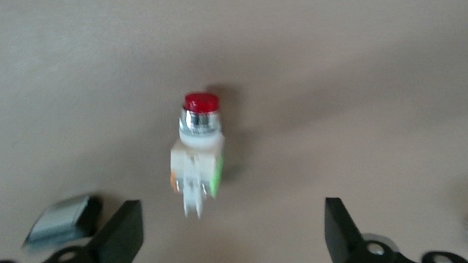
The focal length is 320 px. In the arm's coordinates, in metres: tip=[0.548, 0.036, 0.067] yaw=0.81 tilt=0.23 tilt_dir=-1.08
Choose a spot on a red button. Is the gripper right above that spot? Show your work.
Red button: at (199, 142)
Where the gripper would land: (249, 139)
Gap right in the picture ≈ -0.029 m
Gap up in the picture ≈ 0.012 m
Picture right, in the arm's axes = (cos(yaw), sin(yaw)) = (cos(0.81), sin(0.81)) = (0.689, 0.724)
Picture up, in the arm's axes = (-sin(yaw), cos(yaw)) = (-0.724, 0.689)
Move = gap right · picture right + gap up · picture up = -0.029 · (0.689, 0.724) + 0.012 · (-0.724, 0.689) = (-0.029, -0.013) m
Goal = tip + move = (0.548, 0.036) + (-0.029, -0.013) = (0.519, 0.023) m
Distance to move = √((-0.029)² + (-0.013)²) = 0.032 m
Lined up (within 0.02 m)? 0.032 ≥ 0.02, so no
